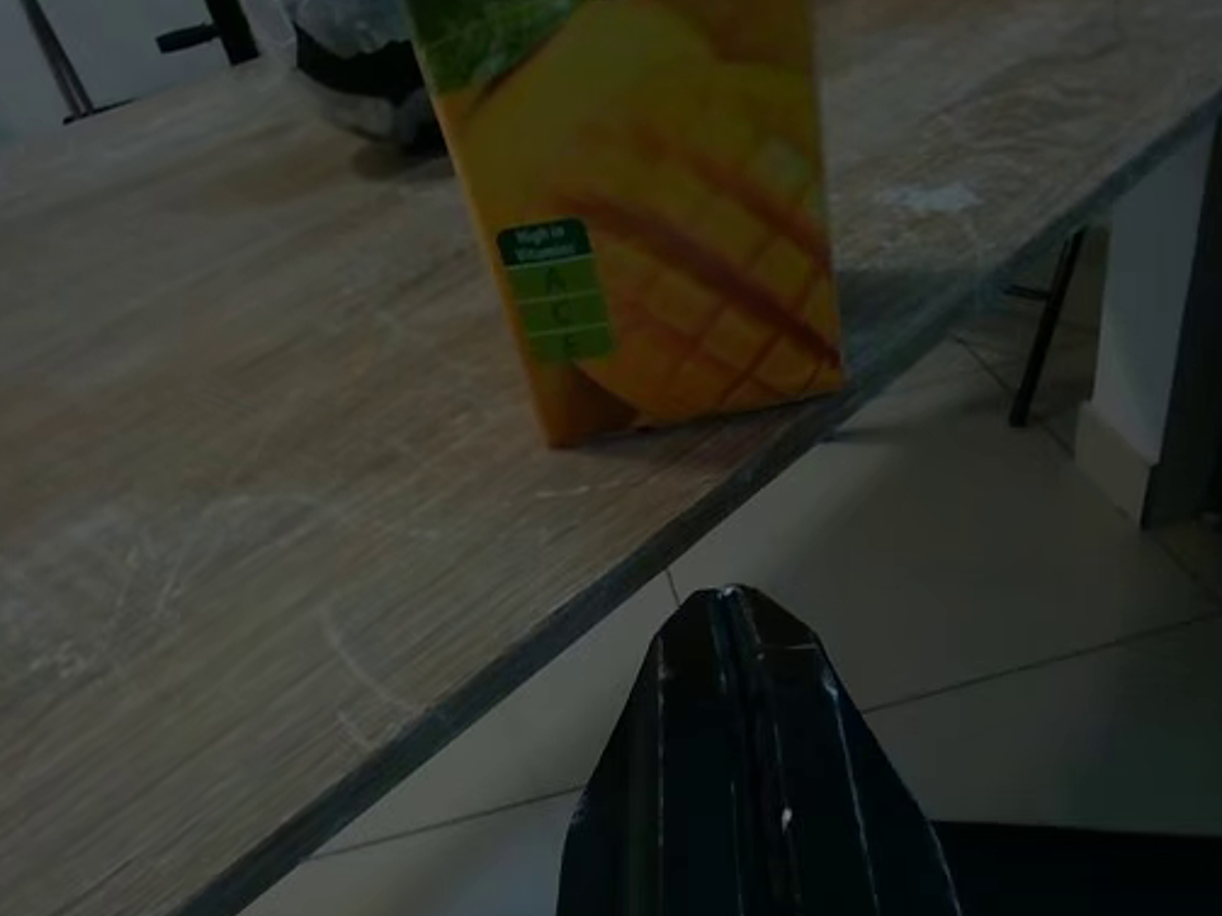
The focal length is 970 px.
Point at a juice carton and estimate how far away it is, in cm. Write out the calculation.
Location: (618, 69)
Endpoints: (464, 184), (820, 154)
Span in the image = sqrt((820 - 464)^2 + (184 - 154)^2) = 357 px
True span: about 6.8 cm
Depth = focal length * true span / span in the image = 970 * 6.8 / 357 = 18.5 cm
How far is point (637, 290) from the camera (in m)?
0.199
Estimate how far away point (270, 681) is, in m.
0.173
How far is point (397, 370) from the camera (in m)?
0.264
